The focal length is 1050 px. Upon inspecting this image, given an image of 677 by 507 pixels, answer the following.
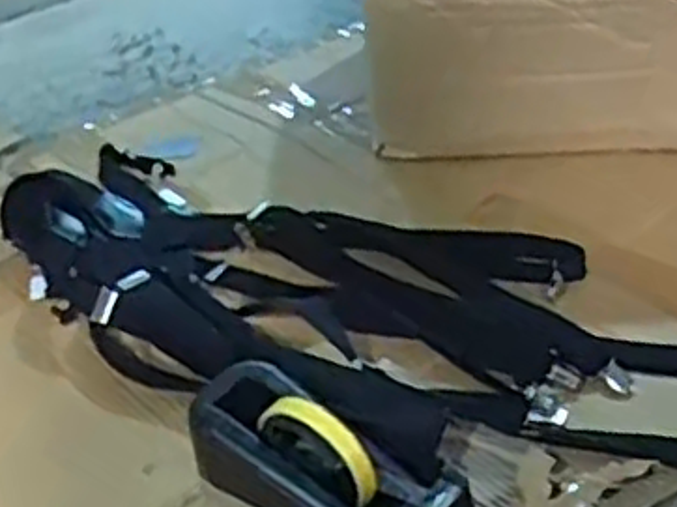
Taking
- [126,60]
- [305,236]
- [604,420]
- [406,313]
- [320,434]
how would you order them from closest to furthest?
[320,434] → [604,420] → [406,313] → [305,236] → [126,60]

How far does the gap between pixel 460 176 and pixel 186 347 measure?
0.34m

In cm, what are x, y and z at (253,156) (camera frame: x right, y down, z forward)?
(-8.4, -9.8, 109.4)

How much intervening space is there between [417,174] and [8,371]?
0.41 metres

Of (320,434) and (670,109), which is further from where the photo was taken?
(670,109)

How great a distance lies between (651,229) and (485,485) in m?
0.33

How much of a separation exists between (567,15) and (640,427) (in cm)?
39.0

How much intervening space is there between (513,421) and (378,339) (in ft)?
0.46

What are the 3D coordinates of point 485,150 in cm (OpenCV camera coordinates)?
(14.4, -10.0, 102.2)

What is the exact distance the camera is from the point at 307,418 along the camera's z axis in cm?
61.7

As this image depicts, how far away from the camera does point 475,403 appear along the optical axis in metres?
0.76

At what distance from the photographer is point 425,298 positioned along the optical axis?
2.768ft

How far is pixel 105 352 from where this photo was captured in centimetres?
86.5

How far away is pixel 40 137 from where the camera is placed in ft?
3.92

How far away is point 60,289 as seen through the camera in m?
0.92

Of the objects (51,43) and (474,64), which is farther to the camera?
(51,43)

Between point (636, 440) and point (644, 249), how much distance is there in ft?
0.76

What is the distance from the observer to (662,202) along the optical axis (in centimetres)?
96.6

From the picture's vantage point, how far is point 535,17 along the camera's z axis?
0.93 m

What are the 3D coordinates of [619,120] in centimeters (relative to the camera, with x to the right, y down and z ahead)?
(26.8, -12.7, 98.7)

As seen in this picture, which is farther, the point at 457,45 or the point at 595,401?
the point at 457,45

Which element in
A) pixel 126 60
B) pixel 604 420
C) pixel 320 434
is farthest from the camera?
pixel 126 60

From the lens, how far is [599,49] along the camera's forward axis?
0.94m
